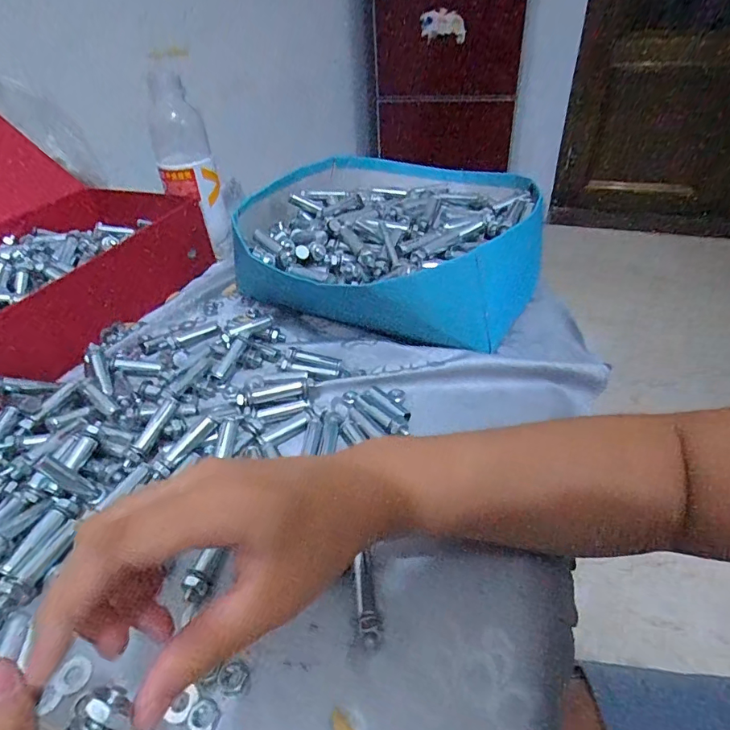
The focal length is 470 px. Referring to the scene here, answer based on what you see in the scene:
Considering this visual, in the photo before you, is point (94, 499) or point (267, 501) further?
point (94, 499)

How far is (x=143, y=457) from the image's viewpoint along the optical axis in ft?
1.053

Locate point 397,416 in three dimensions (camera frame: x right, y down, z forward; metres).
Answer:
(0.023, 0.037, 0.342)

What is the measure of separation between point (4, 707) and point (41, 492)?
195 mm

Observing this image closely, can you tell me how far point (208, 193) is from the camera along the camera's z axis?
0.577 metres

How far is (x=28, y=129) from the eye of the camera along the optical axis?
64.7cm

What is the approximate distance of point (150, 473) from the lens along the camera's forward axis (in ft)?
1.037

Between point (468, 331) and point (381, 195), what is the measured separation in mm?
200

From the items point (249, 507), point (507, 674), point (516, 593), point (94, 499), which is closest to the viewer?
point (249, 507)

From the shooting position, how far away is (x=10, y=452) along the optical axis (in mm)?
320

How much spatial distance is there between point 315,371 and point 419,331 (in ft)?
0.322

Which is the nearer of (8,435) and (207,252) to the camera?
(8,435)

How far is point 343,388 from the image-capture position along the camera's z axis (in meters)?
0.377

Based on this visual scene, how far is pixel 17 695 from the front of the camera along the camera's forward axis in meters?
0.138

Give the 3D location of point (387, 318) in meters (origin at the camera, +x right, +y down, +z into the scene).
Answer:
(0.019, -0.040, 0.406)

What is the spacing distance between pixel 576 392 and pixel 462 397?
0.089 m

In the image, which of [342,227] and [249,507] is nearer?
[249,507]

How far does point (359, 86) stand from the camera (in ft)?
1.933

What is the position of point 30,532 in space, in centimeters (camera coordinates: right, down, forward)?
(-20.0, 10.0, 27.8)

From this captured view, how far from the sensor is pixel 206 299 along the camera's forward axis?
0.493 metres

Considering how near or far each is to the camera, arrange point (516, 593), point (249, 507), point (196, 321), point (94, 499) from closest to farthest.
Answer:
point (249, 507), point (516, 593), point (94, 499), point (196, 321)

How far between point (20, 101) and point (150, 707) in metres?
0.766

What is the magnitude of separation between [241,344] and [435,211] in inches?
8.54
